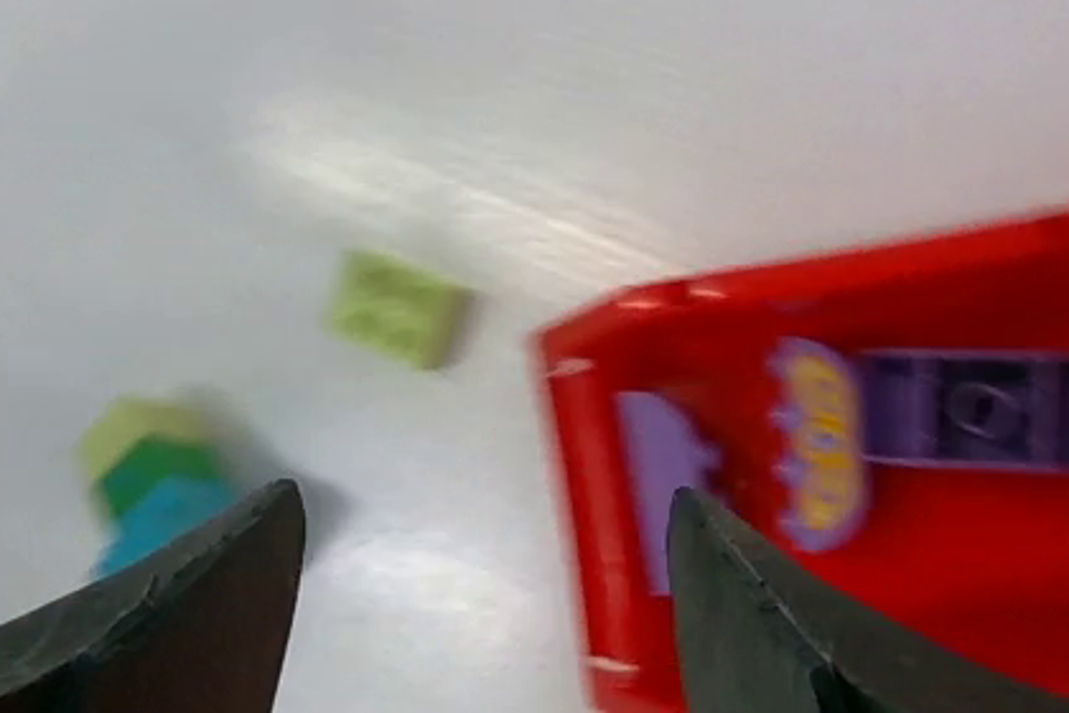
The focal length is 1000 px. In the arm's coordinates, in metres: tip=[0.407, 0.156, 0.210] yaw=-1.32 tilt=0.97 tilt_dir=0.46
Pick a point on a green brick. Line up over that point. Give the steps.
Green brick: at (398, 309)
Spot straight below the gripper: (654, 474)
Offset right in the image ≈ -0.091 m
Offset up in the image ≈ 0.055 m
Image right, in the arm's axes = (cos(yaw), sin(yaw)) = (cos(-1.32), sin(-1.32)) = (0.248, -0.969)
Image up, in the arm's axes = (-sin(yaw), cos(yaw)) = (0.969, 0.248)
Move = offset right * image right + offset up * image up = -0.091 * (0.248, -0.969) + 0.055 * (0.969, 0.248) = (0.031, 0.102) m
New position = tip + move = (0.407, 0.156) + (0.031, 0.102) = (0.438, 0.258) m
Distance to move = sqrt(0.031^2 + 0.102^2) = 0.107 m
Lined up to begin with (within 0.02 m)? 0.107 >= 0.02, so no
